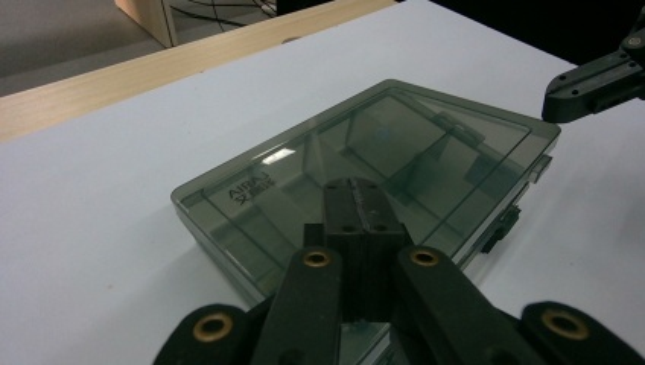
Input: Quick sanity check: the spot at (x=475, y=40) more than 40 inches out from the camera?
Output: No
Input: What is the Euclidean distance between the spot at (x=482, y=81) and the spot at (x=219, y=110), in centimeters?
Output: Looks like 30.3 centimeters.
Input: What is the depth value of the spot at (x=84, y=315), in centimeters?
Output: 17.7 centimeters.
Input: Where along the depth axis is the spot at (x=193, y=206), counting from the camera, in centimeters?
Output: I'd estimate 18.2 centimeters.
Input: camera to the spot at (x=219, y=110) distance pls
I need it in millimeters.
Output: It's about 301 millimeters away.
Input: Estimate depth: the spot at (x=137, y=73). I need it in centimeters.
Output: About 36.1 centimeters.
